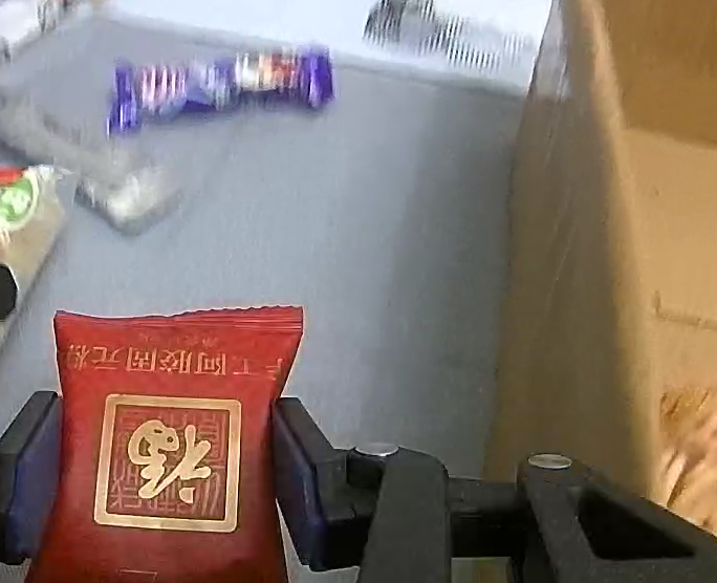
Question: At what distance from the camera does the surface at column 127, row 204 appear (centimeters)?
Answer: Around 34.4cm.

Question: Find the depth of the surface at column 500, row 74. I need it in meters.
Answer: Somewhere near 0.461m.

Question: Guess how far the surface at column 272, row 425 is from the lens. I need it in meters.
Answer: Depth: 0.130m.

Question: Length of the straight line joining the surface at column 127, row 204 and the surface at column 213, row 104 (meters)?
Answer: Roughly 0.085m in a straight line.

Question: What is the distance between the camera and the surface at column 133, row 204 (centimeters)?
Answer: Approximately 34.5cm.

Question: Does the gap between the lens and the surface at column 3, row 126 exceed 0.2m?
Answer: yes

